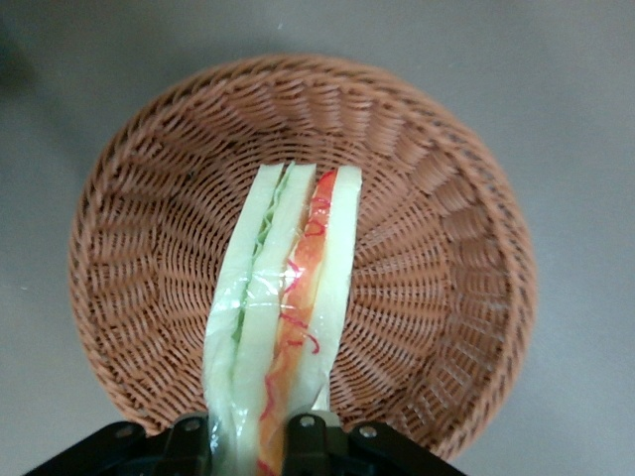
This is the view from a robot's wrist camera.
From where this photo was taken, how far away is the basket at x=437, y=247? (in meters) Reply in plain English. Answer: The basket at x=437, y=247 lies at roughly 0.262 meters from the camera.
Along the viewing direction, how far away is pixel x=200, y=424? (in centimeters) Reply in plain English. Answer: The z-distance from the camera to pixel x=200, y=424 is 10.3 centimeters.
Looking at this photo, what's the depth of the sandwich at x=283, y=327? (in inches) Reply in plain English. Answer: The estimated depth of the sandwich at x=283, y=327 from the camera is 4.9 inches.
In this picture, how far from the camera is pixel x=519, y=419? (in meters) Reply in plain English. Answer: Measured from the camera, pixel x=519, y=419 is 0.303 meters away.
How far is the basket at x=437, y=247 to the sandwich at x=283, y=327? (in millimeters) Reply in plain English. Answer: A straight line from the basket at x=437, y=247 to the sandwich at x=283, y=327 would be 167 millimeters long.
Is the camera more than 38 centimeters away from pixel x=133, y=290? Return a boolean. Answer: False
